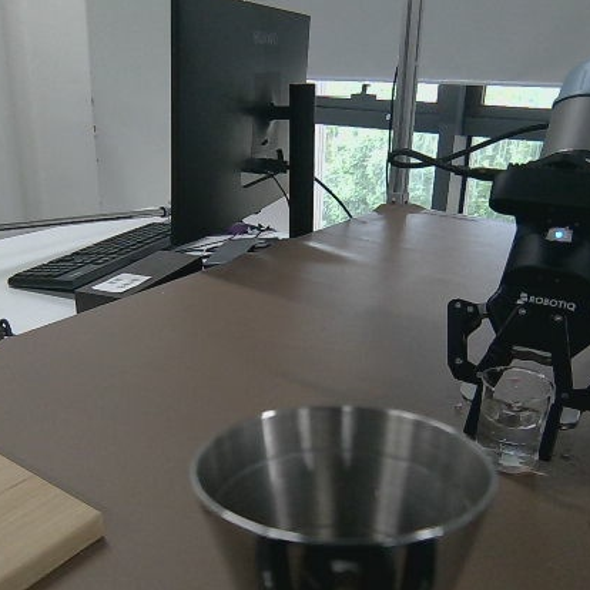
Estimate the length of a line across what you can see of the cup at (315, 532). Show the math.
Physical size: about 8.4 cm
Edges: (213, 532), (473, 532)
Size in the image = 473 - 213 = 260 px
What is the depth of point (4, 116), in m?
2.40
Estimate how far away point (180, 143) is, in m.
0.84
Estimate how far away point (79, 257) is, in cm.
120.7
